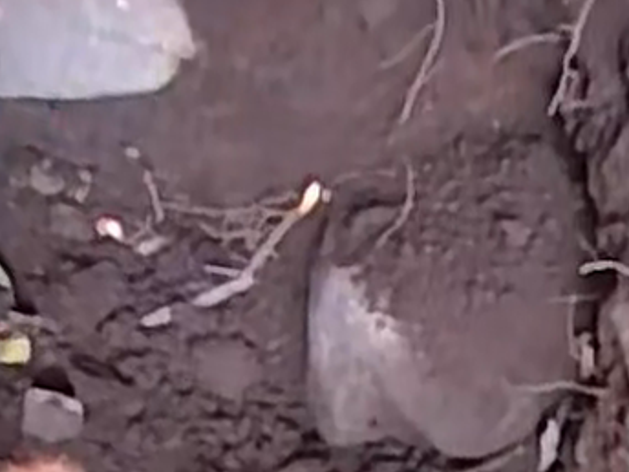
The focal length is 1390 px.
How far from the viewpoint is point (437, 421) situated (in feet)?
3.868

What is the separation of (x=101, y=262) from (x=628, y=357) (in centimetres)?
56.6

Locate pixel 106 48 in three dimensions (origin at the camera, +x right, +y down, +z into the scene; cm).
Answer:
(-19.8, -17.8, 131.5)

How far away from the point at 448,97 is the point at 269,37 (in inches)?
6.99

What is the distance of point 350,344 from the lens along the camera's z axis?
119.1cm

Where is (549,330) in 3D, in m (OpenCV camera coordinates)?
(0.185, 0.074, 1.107)

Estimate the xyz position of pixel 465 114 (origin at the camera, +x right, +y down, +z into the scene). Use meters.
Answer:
(0.137, -0.111, 1.263)

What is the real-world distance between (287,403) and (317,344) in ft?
0.306

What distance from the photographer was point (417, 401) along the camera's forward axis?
1179mm

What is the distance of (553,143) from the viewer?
1.193 metres

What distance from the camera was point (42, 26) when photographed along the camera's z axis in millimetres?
1307

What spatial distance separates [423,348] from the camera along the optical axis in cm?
114.4

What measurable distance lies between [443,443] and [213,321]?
0.276m

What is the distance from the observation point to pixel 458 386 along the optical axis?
44.96 inches

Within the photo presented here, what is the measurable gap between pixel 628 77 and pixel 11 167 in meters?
0.646

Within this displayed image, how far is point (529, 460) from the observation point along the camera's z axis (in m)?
1.171

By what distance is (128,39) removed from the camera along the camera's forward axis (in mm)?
1307
